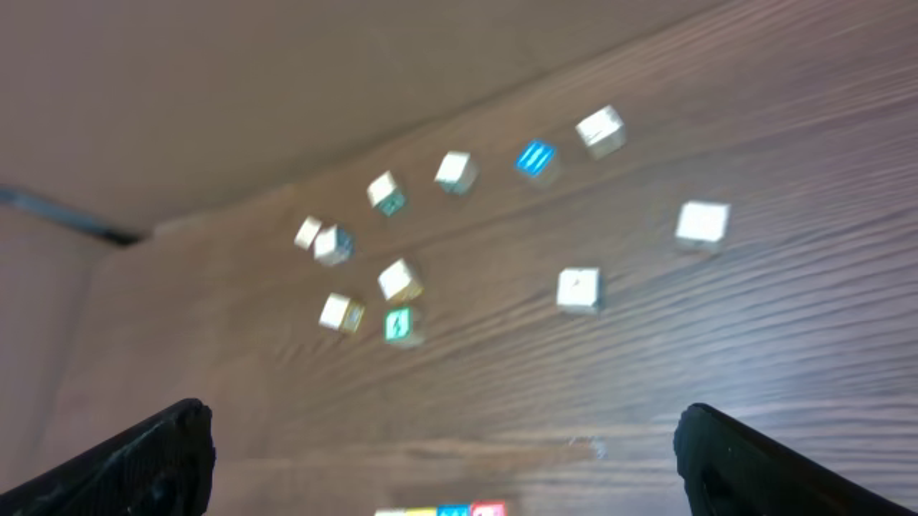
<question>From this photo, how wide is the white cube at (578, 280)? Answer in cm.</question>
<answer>To grasp the white cube at (578, 280), the gripper must open about 3.4 centimeters.</answer>
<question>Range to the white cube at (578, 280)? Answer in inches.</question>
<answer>Relative to the camera, the white cube at (578, 280) sits at a depth of 15.4 inches.</answer>
